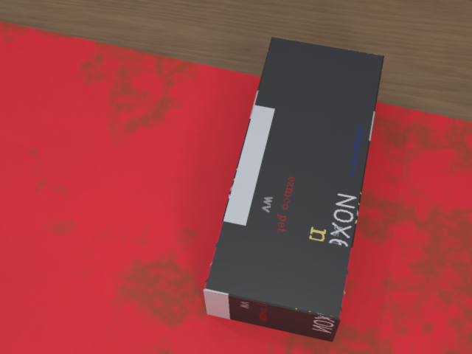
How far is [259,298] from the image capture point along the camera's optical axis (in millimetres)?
337

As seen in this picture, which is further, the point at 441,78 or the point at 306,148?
the point at 441,78

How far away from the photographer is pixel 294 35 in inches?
18.52

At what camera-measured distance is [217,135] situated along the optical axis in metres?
0.429

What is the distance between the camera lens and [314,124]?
386 millimetres

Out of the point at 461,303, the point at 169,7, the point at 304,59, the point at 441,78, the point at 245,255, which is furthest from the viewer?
the point at 169,7

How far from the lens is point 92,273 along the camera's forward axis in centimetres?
38.5

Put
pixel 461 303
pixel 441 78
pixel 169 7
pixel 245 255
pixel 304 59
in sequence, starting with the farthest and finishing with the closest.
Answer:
pixel 169 7, pixel 441 78, pixel 304 59, pixel 461 303, pixel 245 255

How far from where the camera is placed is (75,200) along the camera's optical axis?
0.408 m

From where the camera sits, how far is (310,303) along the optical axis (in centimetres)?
33.5

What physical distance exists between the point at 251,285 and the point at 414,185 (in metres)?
0.129

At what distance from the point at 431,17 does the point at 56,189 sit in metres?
0.275

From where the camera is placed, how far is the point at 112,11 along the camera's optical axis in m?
0.484

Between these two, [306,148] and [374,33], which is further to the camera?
[374,33]

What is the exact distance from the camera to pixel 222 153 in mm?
422

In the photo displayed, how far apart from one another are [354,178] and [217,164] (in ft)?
0.293

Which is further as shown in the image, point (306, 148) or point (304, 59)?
point (304, 59)

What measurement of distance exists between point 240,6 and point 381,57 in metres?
0.122

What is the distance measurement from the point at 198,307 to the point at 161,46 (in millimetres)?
185

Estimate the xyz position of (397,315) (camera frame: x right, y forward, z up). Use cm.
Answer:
(8.6, 37.1, -7.4)

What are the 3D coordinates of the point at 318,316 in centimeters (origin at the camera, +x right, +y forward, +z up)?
(4.0, 33.4, -6.7)

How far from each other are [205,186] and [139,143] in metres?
0.052

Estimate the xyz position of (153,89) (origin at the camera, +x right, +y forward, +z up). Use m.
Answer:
(-0.053, 0.447, 0.056)
